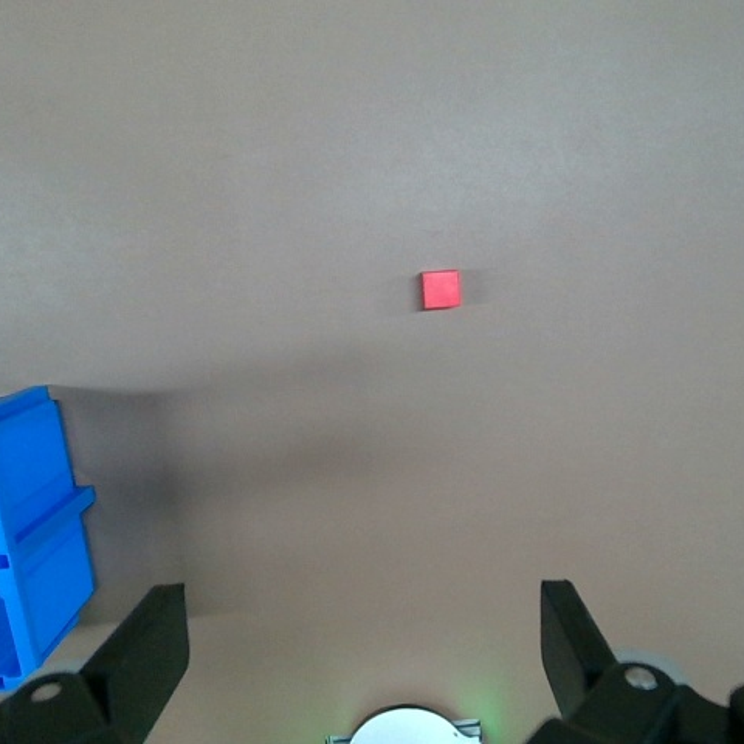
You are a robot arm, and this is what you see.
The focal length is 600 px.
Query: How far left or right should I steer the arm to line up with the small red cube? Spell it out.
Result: five centimetres to the right
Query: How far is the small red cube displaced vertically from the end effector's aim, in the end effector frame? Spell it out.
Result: ten centimetres up
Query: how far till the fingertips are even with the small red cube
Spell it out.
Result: forty-three centimetres
